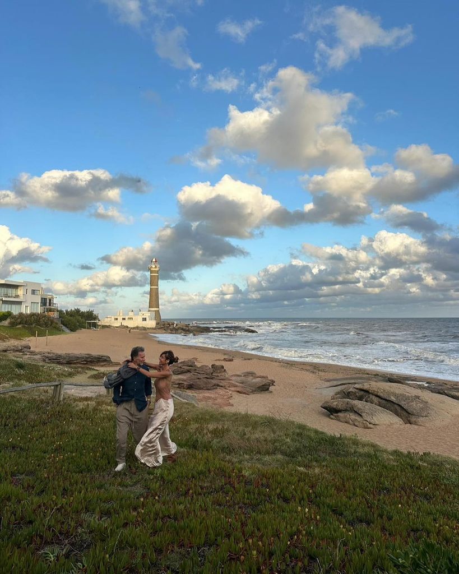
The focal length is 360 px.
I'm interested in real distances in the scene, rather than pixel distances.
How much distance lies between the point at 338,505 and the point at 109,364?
27.3m

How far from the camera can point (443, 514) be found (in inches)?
231

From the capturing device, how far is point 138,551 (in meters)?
4.19

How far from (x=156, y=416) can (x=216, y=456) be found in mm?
2054

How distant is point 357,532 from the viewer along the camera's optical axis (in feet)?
15.9

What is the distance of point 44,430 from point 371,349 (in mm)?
50583

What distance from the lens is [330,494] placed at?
637 centimetres

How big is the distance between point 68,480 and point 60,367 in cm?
2029

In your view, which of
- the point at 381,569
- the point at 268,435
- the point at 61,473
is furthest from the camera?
the point at 268,435

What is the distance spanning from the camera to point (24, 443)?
335 inches

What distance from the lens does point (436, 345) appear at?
188 feet

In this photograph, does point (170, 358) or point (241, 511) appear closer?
point (241, 511)

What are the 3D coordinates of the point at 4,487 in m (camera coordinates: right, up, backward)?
(-3.54, -3.15, -5.73)

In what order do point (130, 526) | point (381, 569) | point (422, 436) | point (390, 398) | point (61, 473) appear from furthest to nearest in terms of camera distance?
point (390, 398), point (422, 436), point (61, 473), point (130, 526), point (381, 569)

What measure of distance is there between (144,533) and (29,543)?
1.35m

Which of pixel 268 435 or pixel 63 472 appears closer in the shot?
pixel 63 472

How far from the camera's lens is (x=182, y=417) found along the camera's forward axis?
13484 millimetres

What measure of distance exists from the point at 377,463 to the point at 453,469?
6.53 ft

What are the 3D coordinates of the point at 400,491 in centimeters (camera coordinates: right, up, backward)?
(329, -392, -698)

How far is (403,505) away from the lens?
238 inches

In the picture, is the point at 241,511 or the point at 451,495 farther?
the point at 451,495

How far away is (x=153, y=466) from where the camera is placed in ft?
24.9

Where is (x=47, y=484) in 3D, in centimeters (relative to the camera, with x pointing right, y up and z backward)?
(-310, -337, -621)
